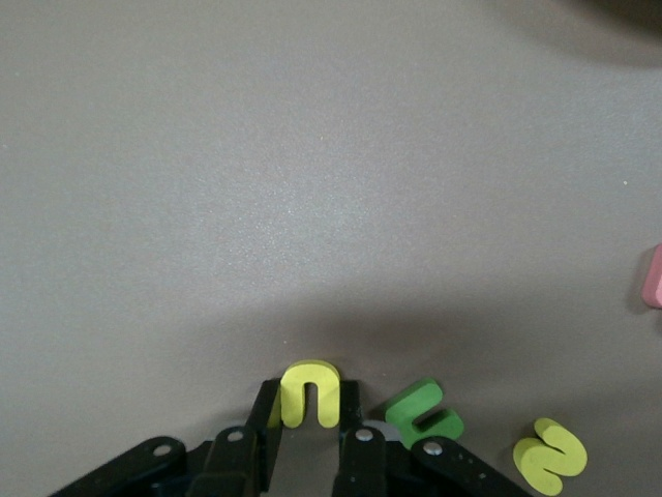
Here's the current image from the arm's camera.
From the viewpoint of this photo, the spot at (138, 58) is 166 mm away.
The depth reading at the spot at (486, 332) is 158 mm.
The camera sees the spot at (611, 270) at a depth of 157 mm.
